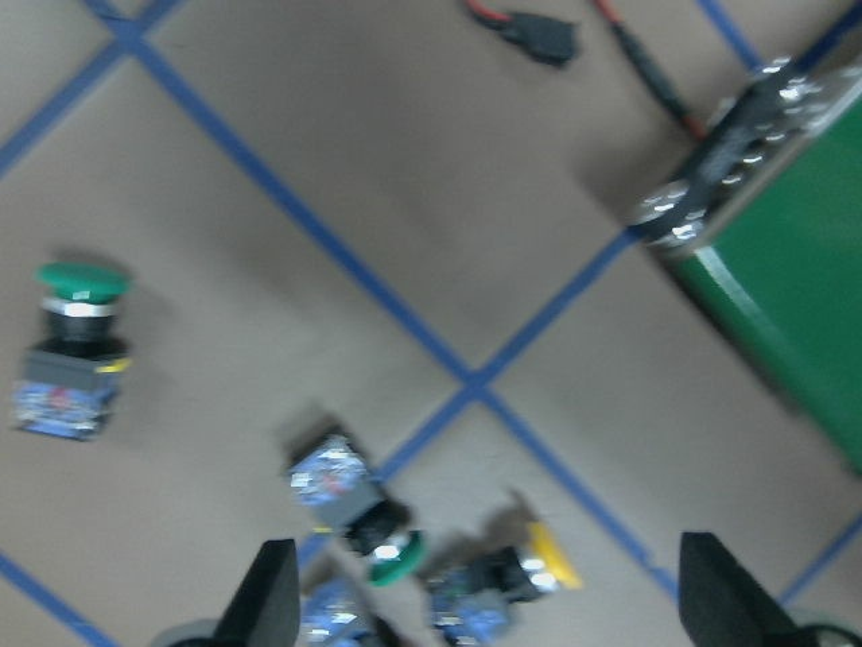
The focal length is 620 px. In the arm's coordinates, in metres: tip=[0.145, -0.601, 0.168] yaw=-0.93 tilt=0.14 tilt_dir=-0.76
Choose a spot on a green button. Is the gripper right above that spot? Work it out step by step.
Green button: at (76, 282)
Spot straight below the gripper: (415, 402)
Error right in the image ≈ -0.152 m
Error up in the image ≈ 0.071 m
Image right, in the arm's axes = (cos(yaw), sin(yaw)) = (cos(-0.93), sin(-0.93)) = (0.598, -0.802)
Image up, in the arm's axes = (-sin(yaw), cos(yaw)) = (0.802, 0.598)
Move = error right * image right + error up * image up = -0.152 * (0.598, -0.802) + 0.071 * (0.802, 0.598) = (-0.034, 0.164) m
Target = tip + move = (0.145, -0.601) + (-0.034, 0.164) = (0.111, -0.437) m
Distance to move = sqrt((-0.034)^2 + 0.164^2) = 0.167 m
Lined up (within 0.02 m)? 0.167 >= 0.02, so no
